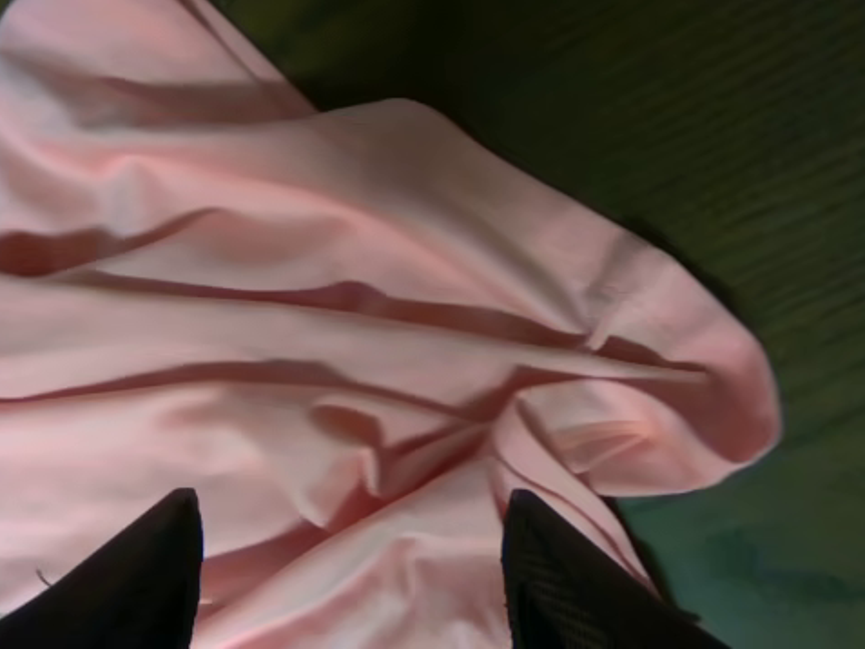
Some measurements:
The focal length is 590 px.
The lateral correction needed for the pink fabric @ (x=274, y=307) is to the left.
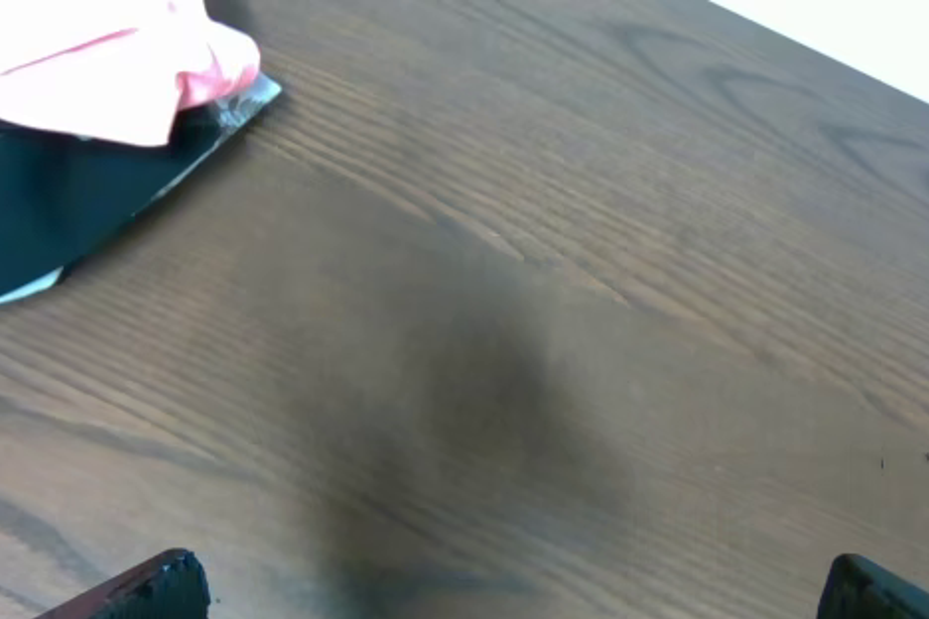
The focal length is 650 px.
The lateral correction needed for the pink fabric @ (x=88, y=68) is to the left.
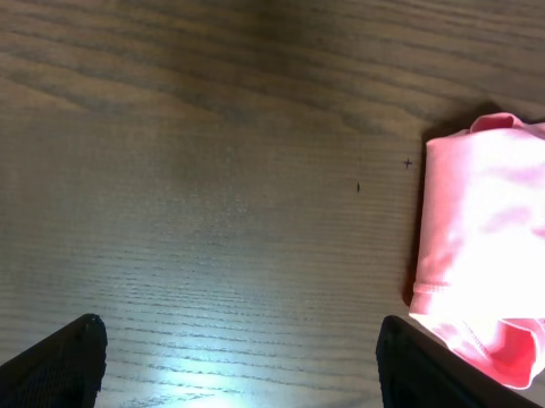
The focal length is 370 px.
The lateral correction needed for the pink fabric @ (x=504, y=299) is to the right.
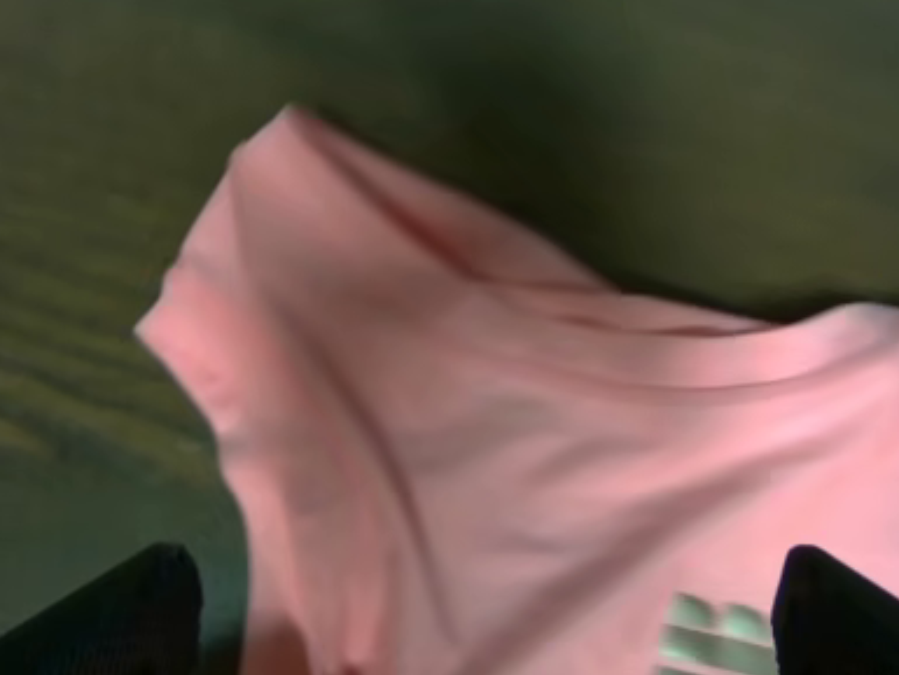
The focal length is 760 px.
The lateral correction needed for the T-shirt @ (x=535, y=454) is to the right.
